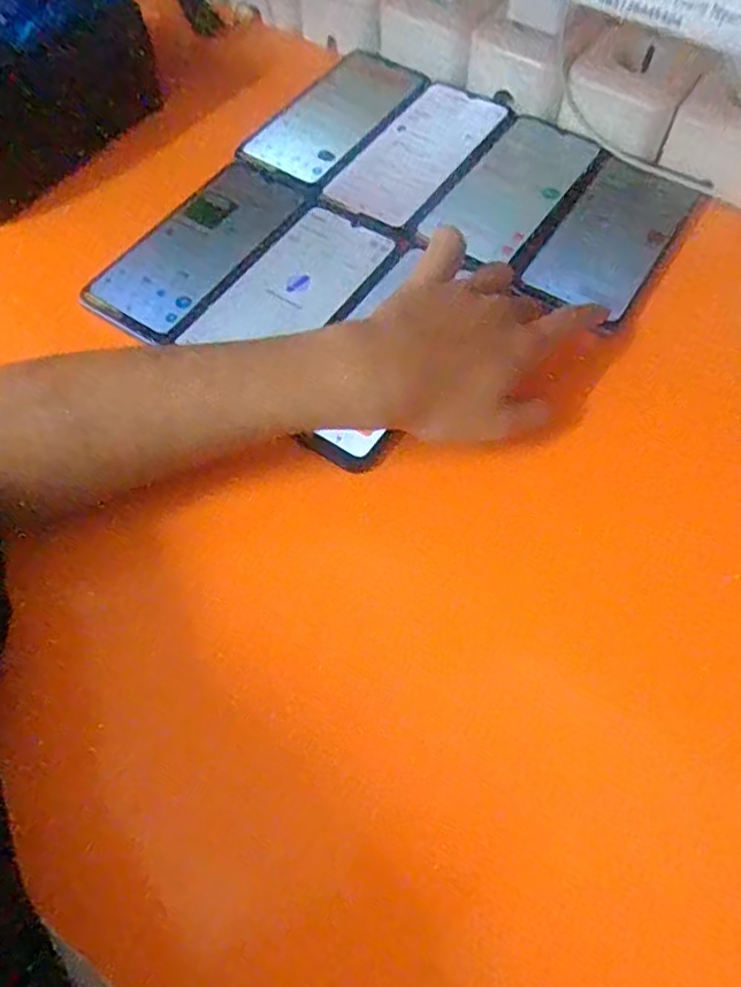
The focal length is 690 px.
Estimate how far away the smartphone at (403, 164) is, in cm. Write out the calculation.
Opposite edges: (354, 214), (473, 96)
Actual span across the view ~ 12.4 cm
Apparent span = sqrt((473 - 354)**2 + (214 - 96)**2) = 168 px
Depth = focal length * actual span / apparent span = 690 * 12.4 / 168 = 50.9 cm
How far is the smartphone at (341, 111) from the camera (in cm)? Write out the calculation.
Opposite edges: (270, 172), (387, 62)
Actual span across the view ~ 12.6 cm
Apparent span = sqrt((387 - 270)**2 + (172 - 62)**2) = 161 px
Depth = focal length * actual span / apparent span = 690 * 12.6 / 161 = 54.0 cm
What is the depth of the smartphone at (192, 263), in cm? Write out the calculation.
Opposite edges: (116, 326), (267, 175)
Actual span across the view ~ 14.7 cm
Apparent span = sqrt((267 - 116)**2 + (326 - 175)**2) = 214 px
Depth = focal length * actual span / apparent span = 690 * 14.7 / 214 = 47.4 cm
